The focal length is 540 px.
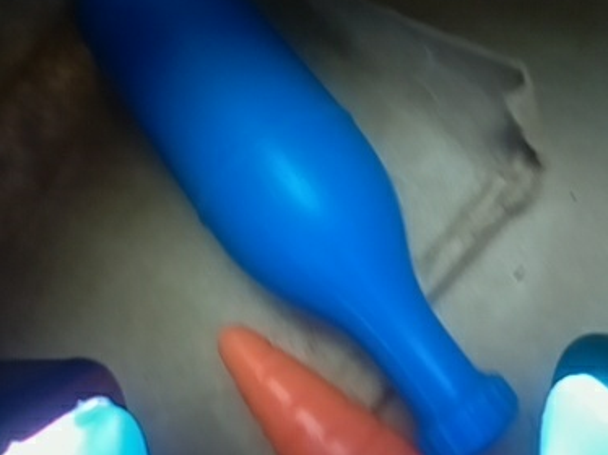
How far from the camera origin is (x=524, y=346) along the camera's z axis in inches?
4.15

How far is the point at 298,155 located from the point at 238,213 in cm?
1.5

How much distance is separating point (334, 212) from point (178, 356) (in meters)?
0.050

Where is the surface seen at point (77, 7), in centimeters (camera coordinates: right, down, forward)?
(-4.7, -4.5, 10.6)

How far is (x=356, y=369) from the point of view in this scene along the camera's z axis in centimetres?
10.3

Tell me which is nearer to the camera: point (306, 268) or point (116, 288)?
point (306, 268)

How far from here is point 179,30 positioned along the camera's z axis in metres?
0.098

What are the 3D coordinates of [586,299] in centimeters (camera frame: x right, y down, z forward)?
(5.6, 1.4, 10.5)

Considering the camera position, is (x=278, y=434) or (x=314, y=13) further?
(x=314, y=13)

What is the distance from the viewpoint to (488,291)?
108 millimetres

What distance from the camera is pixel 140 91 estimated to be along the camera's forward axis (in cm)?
10.1

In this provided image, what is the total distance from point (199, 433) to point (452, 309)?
57mm

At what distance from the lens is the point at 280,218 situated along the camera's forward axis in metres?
0.090

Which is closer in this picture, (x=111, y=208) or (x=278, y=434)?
(x=278, y=434)

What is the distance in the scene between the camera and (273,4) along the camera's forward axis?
0.120 meters

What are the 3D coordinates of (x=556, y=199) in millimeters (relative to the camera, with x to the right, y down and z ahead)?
(52, -6, 109)

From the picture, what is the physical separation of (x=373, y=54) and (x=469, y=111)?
24 millimetres

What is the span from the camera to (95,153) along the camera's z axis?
12.5 cm

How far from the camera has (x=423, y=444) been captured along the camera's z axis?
0.281 feet

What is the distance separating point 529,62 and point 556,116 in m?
0.013

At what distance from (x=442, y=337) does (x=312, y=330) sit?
0.097 ft
